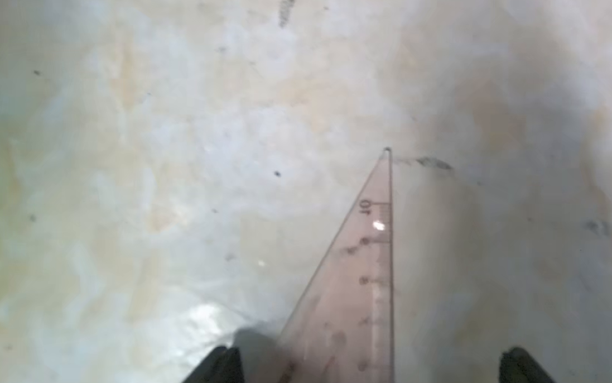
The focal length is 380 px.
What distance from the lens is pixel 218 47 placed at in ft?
0.362

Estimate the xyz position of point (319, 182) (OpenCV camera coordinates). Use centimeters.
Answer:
(0.5, -0.3, 10.4)

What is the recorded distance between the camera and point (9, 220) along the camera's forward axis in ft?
0.357

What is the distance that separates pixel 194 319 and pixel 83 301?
28 millimetres

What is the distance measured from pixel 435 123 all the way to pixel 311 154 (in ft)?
0.121

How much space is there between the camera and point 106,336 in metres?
0.103

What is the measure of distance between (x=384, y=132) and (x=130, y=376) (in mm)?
86

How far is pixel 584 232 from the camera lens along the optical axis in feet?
0.318

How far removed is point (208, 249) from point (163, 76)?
4.7 centimetres

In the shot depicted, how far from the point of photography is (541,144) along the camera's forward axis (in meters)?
0.101

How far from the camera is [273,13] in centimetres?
11.0

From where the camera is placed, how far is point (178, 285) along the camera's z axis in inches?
4.07

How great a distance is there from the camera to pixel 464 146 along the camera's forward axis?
10.2cm

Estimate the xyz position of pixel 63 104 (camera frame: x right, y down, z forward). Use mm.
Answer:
(-65, -23, 111)

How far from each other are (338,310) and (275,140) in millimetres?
46

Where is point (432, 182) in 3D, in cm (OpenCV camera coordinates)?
(3.6, -0.3, 10.2)

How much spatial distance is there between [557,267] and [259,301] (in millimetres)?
81

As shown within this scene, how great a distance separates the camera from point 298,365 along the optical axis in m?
0.099
